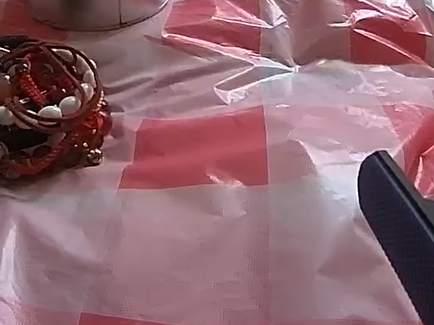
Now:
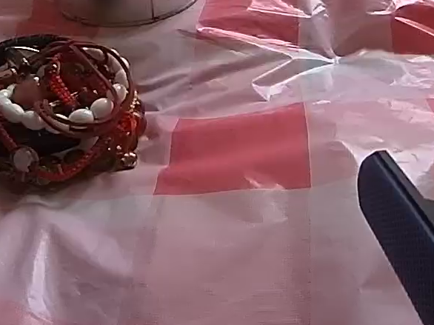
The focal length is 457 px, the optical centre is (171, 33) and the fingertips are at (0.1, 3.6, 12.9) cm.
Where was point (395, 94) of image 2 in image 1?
[353, 100]
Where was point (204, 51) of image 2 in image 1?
[169, 56]
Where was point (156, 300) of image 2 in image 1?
[123, 286]
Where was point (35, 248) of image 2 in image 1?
[4, 237]
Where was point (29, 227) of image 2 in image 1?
out of view
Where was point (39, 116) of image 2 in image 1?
[10, 111]
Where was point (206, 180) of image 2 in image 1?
[169, 176]
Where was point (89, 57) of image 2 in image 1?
[59, 58]
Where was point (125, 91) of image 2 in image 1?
[92, 90]
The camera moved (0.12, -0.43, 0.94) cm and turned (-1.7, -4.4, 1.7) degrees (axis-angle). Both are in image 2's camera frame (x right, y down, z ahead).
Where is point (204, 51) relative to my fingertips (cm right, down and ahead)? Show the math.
Same point in image 1: (169, 56)
Lens distortion: small
Corrected for the turn = (169, 56) rotated by (1.7, 4.4, -1.7) degrees = (205, 42)
Parallax in y = 42 - 51 = -9 px, too small to triangulate
Depth by eye: about 24.1 cm
Right of the camera = (x - centre x) * depth / focal length = (204 - 171) * 24.1 / 457 = 1.7 cm
Down from the camera = (y - centre y) * depth / focal length = (51 - 33) * 24.1 / 457 = 0.9 cm
From the fingertips = (right, down, depth) - fingertips = (1.7, 0.9, 24.1) - (0.1, 3.6, 12.9) = (1.6, -2.7, 11.2) cm
Between the fingers? no
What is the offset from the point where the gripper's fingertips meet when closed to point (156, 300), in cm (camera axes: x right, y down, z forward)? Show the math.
Same point in image 1: (123, 286)
Lens distortion: too large to triangulate
Depth by eye: about 12.0 cm
Right of the camera: about -0.4 cm
Down from the camera: about 8.0 cm
From the fingertips = (right, down, depth) - fingertips = (-0.4, 8.0, 12.0) - (0.1, 3.6, 12.9) = (-0.5, 4.4, -0.9) cm
Between the fingers? no
